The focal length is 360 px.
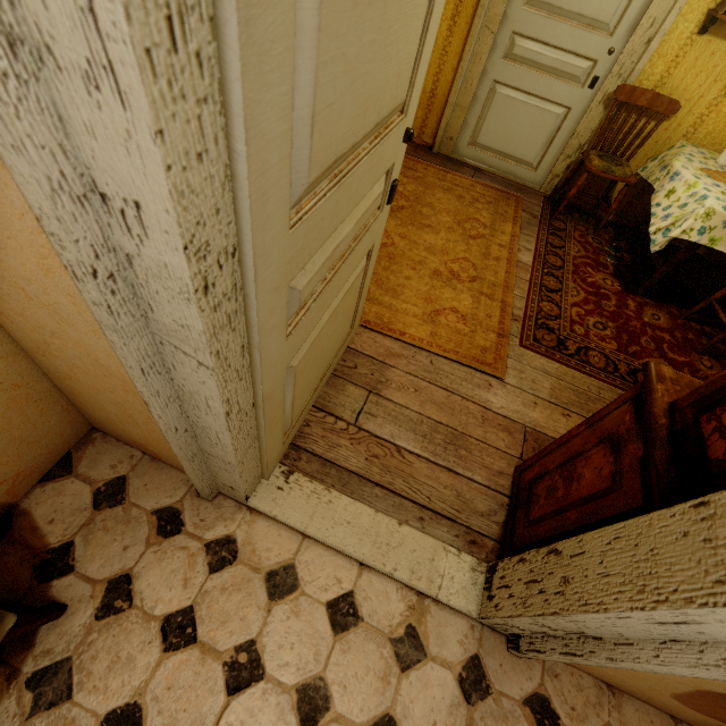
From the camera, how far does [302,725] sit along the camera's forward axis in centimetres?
126

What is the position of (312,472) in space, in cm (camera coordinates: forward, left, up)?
(178, 25, -54)

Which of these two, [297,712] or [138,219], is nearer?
[138,219]

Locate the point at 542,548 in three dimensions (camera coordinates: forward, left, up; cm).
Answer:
(131, -65, -67)

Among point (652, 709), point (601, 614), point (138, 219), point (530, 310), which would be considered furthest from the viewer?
point (530, 310)

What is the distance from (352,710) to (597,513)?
1121 mm

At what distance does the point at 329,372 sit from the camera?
204cm

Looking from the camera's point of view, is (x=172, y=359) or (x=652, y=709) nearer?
(x=172, y=359)

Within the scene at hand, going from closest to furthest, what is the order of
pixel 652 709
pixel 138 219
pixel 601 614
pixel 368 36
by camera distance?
1. pixel 138 219
2. pixel 368 36
3. pixel 601 614
4. pixel 652 709

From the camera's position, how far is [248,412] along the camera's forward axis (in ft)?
3.68

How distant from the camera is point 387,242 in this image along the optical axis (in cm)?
299

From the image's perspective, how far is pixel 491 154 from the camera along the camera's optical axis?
410cm

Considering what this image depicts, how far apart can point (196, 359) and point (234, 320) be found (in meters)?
0.11

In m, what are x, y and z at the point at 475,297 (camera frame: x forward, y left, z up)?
(2.78, -0.86, 0.50)

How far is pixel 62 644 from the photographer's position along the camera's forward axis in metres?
1.27

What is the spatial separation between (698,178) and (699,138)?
105cm

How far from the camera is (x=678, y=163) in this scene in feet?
9.48

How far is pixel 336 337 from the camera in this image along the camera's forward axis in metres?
1.79

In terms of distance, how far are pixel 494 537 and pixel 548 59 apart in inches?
163

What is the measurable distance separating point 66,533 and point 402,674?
1.44 m

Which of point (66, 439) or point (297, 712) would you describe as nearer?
point (297, 712)

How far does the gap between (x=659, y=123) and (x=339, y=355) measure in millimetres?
3687

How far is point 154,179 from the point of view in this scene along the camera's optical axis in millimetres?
458
